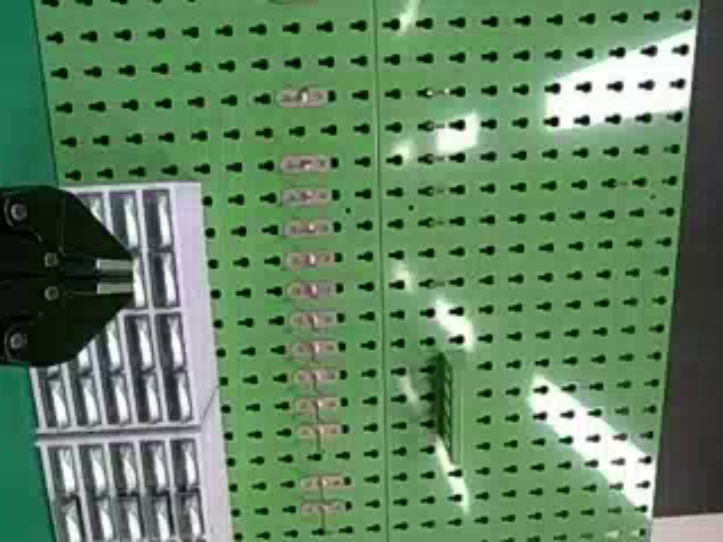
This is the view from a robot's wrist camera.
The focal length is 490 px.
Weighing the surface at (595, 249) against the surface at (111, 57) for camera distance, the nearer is the surface at (111, 57).
